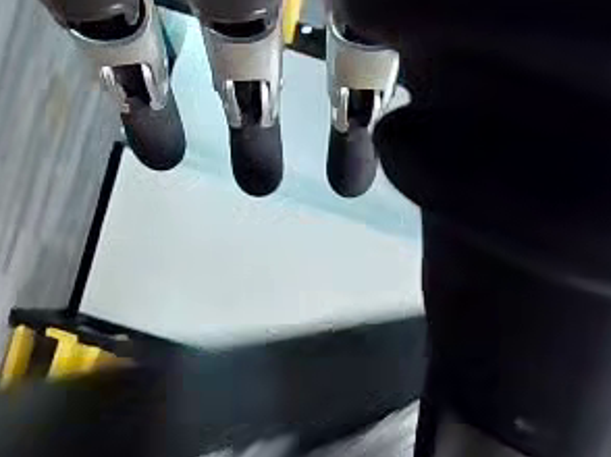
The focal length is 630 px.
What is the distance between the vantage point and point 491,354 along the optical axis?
0.215ft

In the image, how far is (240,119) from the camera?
183 millimetres

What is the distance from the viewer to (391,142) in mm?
68

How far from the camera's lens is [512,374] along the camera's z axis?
0.212 ft

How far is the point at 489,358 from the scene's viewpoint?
0.066 metres

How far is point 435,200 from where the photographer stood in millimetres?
63

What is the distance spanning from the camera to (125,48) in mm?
144

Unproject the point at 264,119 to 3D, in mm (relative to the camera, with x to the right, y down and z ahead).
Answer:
(-11, -30, 183)

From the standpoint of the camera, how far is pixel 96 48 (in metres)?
0.144

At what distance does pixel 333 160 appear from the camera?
0.620ft

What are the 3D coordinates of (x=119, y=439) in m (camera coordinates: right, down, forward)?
(-0.028, 0.032, 0.098)

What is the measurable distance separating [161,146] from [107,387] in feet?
0.295

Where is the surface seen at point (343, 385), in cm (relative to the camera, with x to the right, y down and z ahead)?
(0.7, 2.9, 11.5)
